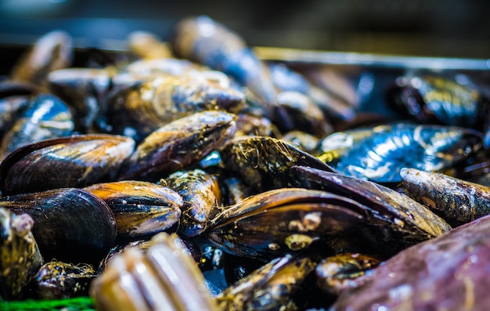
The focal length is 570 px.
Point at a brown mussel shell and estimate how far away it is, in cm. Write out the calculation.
Location: (379, 205)
Edge pixels: (293, 168), (443, 233)
Span in pixels = √((443 - 293)² + (233 - 168)²) = 163 px
Real span ≈ 5.5 cm
Depth = focal length × real span / span in pixels = 570 × 5.5 / 163 = 19.2 cm
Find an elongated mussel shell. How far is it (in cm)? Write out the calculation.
Location: (405, 151)
Edge pixels: (326, 162), (481, 139)
Span in pixels = √((481 - 326)² + (162 - 139)²) = 157 px
Real span ≈ 6.9 cm
Depth = focal length × real span / span in pixels = 570 × 6.9 / 157 = 25.1 cm
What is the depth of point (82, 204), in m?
0.202
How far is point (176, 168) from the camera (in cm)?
23.1
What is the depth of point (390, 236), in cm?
19.1
